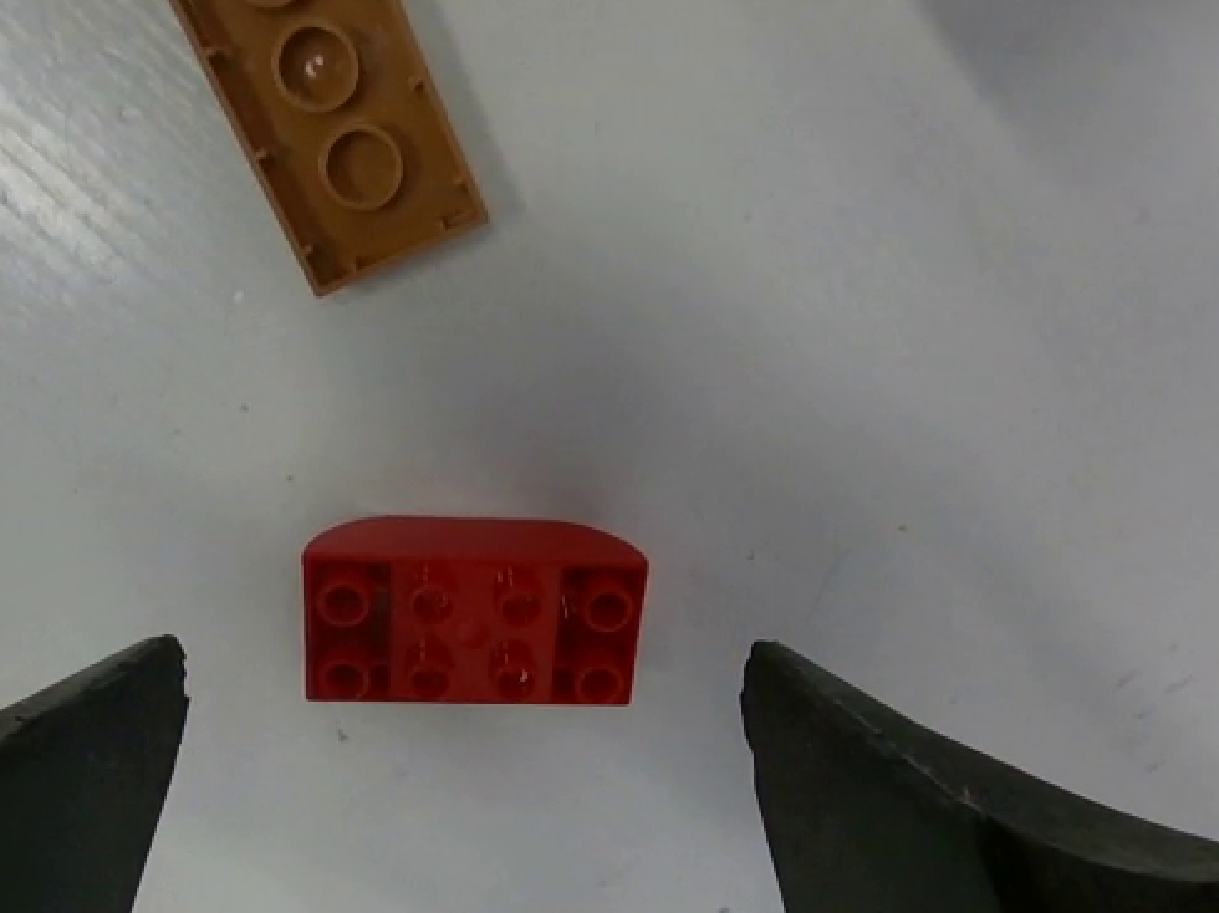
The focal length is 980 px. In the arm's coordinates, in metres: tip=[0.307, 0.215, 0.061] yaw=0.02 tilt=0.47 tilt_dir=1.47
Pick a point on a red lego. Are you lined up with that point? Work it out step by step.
Red lego: at (429, 608)
Where the gripper would land: (456, 570)
Gap right in the image ~ -0.005 m
Gap up in the image ~ -0.007 m
Image right, in the arm's axes = (cos(yaw), sin(yaw)) = (cos(0.02), sin(0.02)) = (1.000, 0.020)
Image up, in the arm's axes = (-sin(yaw), cos(yaw)) = (-0.020, 1.000)
Move = gap right * image right + gap up * image up = -0.005 * (1.000, 0.020) + (-0.007) * (-0.020, 1.000) = (-0.005, -0.007) m
Goal = tip + move = (0.307, 0.215) + (-0.005, -0.007) = (0.302, 0.208) m
Distance to move = sqrt((-0.005)**2 + (-0.007)**2) = 0.009 m
Lined up (within 0.02 m)? 0.009 < 0.02, so yes
